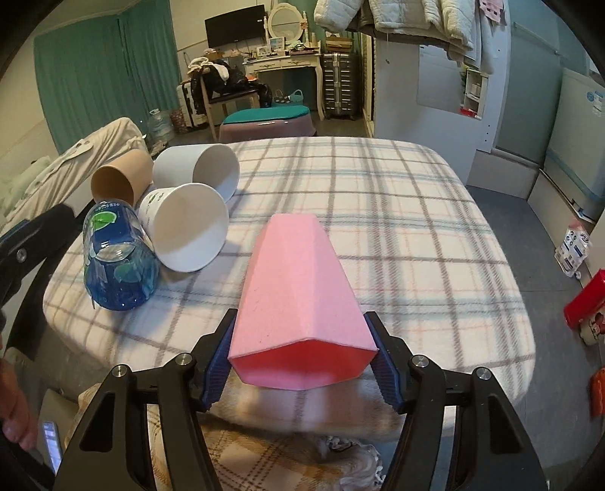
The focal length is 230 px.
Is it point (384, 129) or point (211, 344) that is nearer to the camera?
point (211, 344)

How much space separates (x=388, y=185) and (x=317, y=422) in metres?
0.25

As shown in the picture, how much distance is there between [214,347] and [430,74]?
1.61 meters

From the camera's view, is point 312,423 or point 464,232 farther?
point 464,232

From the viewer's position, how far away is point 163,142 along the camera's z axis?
2.12 metres

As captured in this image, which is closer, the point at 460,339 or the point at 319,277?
the point at 319,277

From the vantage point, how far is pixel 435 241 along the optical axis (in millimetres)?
188

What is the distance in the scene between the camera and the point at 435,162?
0.29 metres

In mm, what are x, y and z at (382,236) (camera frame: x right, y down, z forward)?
(71, -15, 199)

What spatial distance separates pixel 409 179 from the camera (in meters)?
0.26

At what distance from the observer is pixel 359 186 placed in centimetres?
25.5

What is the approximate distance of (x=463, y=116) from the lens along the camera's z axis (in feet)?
2.77

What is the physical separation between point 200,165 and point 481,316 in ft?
0.97

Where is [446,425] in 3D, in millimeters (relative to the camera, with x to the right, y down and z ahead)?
(84, 101, 88)

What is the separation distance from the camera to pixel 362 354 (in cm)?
8.6

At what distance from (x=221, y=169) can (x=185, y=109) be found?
2842 mm

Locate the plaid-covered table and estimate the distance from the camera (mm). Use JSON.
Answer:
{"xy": [397, 211], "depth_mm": 220}

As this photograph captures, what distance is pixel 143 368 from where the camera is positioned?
129 millimetres

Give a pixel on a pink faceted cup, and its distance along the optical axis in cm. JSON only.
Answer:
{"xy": [298, 295], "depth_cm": 9.1}
